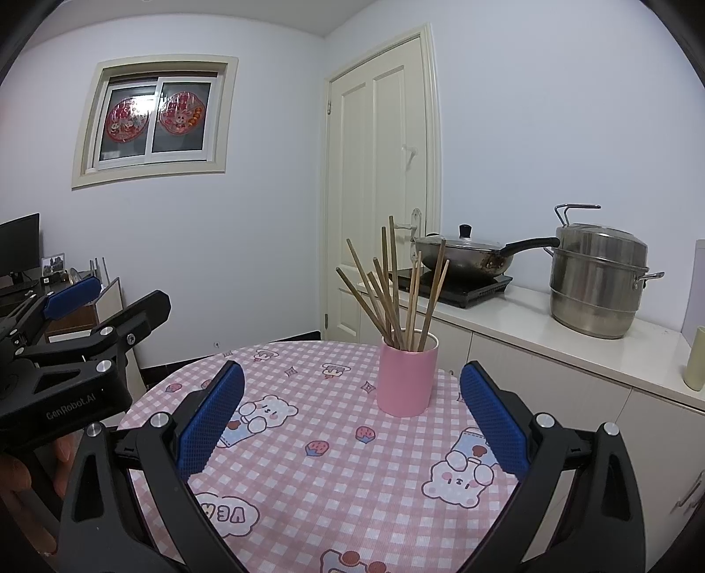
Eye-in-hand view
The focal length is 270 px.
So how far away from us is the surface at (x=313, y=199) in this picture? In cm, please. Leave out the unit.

183

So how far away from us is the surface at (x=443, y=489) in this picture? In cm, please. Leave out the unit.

22

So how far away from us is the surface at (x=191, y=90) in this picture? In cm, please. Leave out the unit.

120

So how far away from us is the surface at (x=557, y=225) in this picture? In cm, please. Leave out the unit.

72

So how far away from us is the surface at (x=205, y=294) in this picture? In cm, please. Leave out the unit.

154

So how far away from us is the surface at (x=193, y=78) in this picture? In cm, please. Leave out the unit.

118

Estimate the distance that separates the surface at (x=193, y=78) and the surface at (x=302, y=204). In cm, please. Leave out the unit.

125

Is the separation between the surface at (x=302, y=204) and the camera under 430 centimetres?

yes

